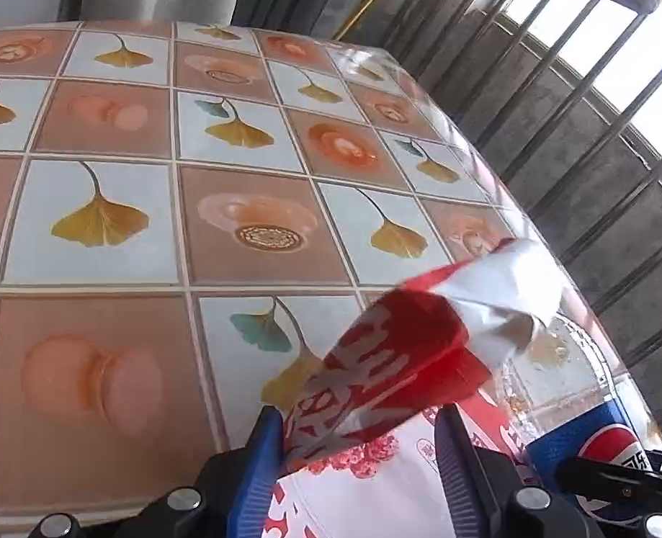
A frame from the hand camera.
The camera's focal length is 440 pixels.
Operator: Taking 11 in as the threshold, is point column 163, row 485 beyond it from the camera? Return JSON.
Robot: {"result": false}
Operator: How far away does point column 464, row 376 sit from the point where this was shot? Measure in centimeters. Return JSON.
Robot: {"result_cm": 9.6}
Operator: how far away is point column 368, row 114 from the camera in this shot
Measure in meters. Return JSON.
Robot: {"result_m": 0.434}
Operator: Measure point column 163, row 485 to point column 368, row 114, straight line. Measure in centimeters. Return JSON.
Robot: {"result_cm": 39.0}
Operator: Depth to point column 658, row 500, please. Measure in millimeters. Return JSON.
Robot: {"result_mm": 134}
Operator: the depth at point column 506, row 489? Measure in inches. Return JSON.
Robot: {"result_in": 2.9}
